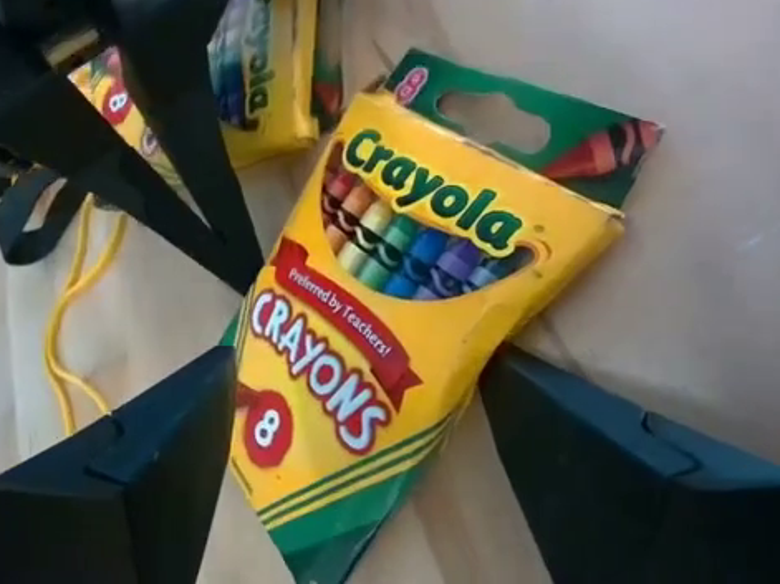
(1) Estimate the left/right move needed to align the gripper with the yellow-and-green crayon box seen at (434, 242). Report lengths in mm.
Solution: right by 13
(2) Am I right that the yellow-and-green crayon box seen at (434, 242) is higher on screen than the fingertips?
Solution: yes
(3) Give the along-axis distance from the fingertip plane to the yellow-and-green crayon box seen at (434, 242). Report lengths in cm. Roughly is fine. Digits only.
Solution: 1
